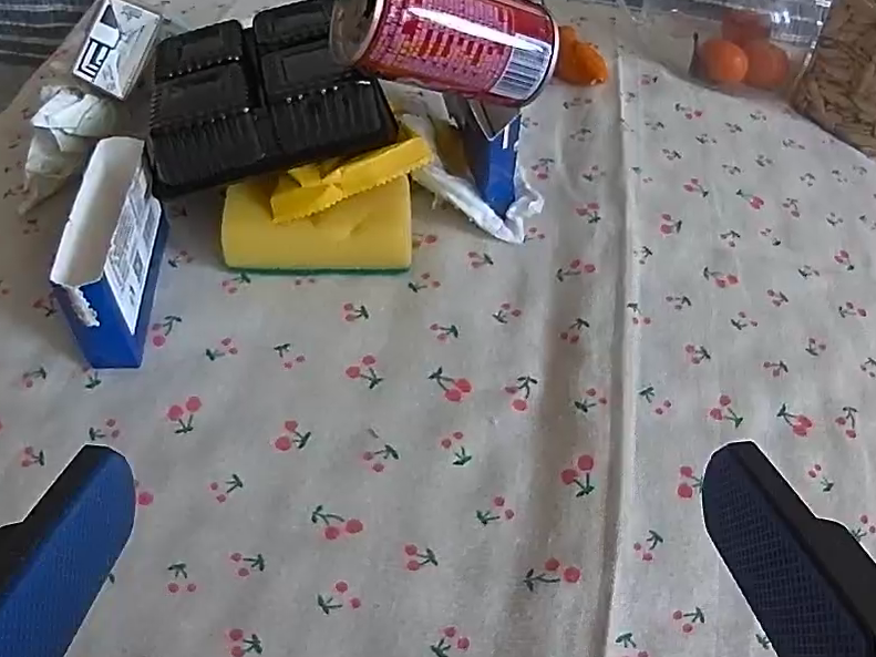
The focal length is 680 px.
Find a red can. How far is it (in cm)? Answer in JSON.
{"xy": [414, 23], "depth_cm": 24.8}
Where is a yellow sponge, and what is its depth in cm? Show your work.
Position in the image: (364, 233)
Endpoints: (222, 224), (410, 224)
Span in pixels = 410 - 222 = 188 px
Physical span ≈ 8.4 cm
Depth = focal length × physical span / span in pixels = 680 × 8.4 / 188 = 30.4 cm
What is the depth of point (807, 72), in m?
0.434
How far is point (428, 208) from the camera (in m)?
0.350
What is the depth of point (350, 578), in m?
0.214
